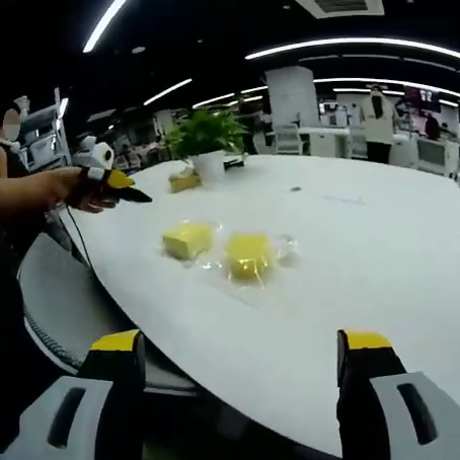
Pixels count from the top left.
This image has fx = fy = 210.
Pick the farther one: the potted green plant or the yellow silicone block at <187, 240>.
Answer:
potted green plant
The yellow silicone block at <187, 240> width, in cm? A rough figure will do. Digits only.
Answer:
10
